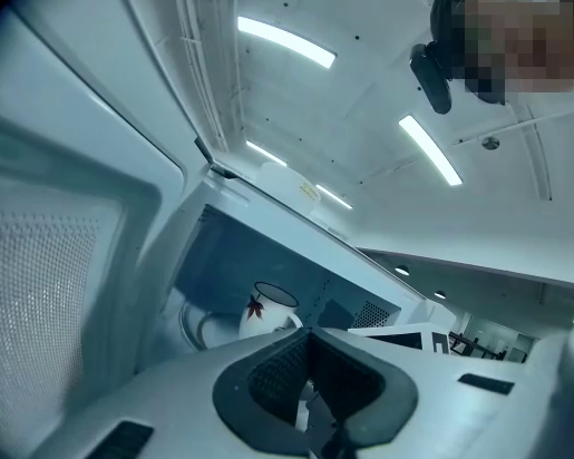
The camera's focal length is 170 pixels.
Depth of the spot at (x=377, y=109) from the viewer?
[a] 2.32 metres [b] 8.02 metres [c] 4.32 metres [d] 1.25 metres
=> [a] 2.32 metres
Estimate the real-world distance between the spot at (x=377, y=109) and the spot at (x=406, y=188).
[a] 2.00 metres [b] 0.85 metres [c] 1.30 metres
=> [a] 2.00 metres
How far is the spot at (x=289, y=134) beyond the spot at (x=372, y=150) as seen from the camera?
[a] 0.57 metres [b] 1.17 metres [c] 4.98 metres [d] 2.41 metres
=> [b] 1.17 metres
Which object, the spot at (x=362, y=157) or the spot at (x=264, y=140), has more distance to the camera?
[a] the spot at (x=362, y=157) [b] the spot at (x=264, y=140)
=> [b] the spot at (x=264, y=140)
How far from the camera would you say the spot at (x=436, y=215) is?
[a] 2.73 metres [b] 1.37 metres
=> [a] 2.73 metres
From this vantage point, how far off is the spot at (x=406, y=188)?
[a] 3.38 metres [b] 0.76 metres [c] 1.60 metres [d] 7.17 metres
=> [a] 3.38 metres
